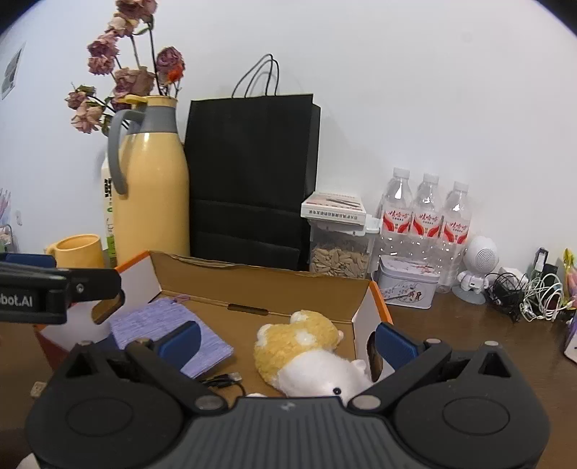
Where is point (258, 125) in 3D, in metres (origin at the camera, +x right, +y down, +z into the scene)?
(-0.053, -0.229, 0.415)

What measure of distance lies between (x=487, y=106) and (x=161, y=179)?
64.3 cm

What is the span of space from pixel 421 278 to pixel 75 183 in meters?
1.07

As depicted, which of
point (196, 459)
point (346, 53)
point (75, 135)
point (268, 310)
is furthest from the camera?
point (75, 135)

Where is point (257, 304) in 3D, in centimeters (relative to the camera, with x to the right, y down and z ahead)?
(-4.4, 6.2, 37.1)

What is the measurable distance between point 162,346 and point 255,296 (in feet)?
0.89

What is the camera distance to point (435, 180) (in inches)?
17.31

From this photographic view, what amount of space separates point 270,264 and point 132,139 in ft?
1.05

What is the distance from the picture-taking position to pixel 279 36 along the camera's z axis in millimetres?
432

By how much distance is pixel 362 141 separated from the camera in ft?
1.58

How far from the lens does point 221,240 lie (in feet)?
1.62

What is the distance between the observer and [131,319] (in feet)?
0.85

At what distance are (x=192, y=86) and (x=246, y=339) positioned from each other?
57.5 cm

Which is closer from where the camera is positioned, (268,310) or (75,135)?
(268,310)

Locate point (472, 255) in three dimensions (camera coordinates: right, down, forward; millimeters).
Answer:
(360, -10, 438)

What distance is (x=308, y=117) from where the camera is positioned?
378 mm

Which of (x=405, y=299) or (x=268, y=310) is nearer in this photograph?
(x=268, y=310)

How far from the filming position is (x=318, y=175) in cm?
52.5

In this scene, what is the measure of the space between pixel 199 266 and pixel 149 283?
85 mm

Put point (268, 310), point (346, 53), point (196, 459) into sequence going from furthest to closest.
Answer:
point (346, 53) → point (268, 310) → point (196, 459)

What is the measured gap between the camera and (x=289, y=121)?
1.288ft

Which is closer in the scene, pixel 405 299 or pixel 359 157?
pixel 405 299

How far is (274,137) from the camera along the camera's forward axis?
41.2 centimetres
